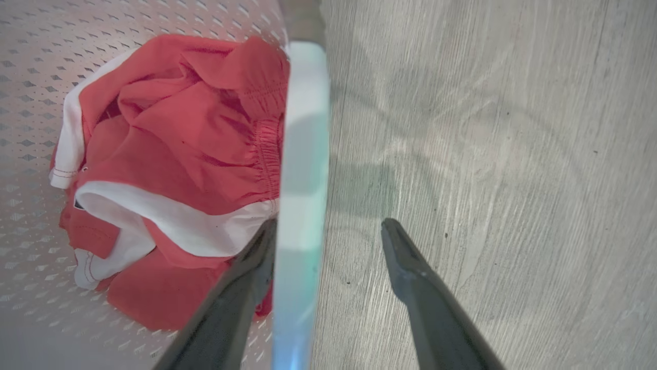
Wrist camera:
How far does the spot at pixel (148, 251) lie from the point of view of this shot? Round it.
19 cm

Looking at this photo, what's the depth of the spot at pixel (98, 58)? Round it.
19 cm

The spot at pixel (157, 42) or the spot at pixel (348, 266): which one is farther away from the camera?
the spot at pixel (348, 266)

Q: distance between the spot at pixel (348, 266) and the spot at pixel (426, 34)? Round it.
21 cm

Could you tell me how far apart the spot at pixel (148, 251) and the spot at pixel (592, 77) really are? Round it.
36 cm

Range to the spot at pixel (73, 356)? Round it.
15 cm

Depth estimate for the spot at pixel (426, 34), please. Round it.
19 cm

